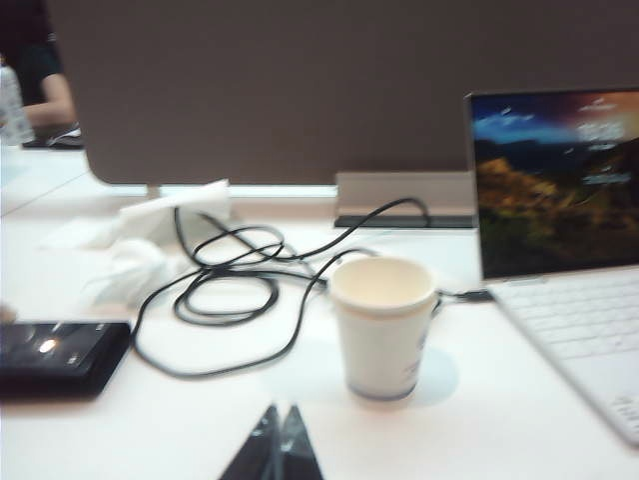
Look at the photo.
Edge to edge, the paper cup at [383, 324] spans 6 centimetres.
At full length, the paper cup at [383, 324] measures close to 10 centimetres.
